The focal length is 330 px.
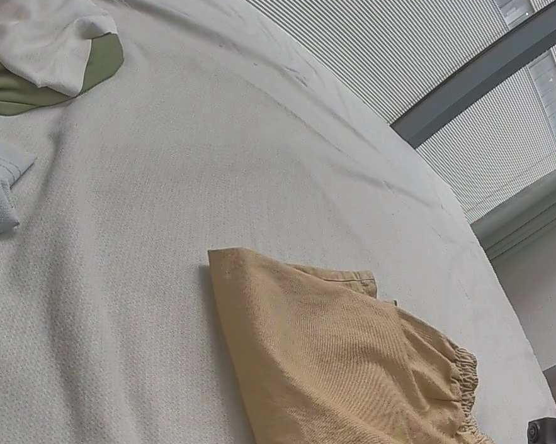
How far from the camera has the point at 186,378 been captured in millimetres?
163

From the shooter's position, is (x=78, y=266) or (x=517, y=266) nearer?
(x=78, y=266)

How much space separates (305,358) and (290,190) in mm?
211

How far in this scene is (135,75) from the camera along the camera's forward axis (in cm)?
31.3

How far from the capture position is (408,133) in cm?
134.7

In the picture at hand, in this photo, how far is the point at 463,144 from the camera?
54.10 inches

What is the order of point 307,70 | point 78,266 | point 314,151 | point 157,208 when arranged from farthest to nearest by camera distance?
point 307,70
point 314,151
point 157,208
point 78,266

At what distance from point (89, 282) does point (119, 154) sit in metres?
0.108

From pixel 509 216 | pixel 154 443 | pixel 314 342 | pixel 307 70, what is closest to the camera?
pixel 154 443

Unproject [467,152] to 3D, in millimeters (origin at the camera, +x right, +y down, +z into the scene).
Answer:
(870, -372, 1398)

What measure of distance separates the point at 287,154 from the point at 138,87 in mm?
183

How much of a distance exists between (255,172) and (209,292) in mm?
160

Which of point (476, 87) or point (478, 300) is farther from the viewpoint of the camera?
point (476, 87)

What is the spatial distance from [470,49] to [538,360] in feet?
5.494

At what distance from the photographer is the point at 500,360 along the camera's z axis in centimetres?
48.6

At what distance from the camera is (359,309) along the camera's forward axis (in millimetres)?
244

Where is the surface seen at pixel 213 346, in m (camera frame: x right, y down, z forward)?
(-0.040, 0.072, 0.186)

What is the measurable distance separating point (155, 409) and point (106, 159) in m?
0.168

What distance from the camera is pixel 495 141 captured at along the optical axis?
1346 millimetres

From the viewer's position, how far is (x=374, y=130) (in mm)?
910

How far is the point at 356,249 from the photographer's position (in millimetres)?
376

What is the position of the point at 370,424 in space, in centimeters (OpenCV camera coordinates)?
(5.4, 12.6, 17.2)

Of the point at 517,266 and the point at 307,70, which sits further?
the point at 517,266
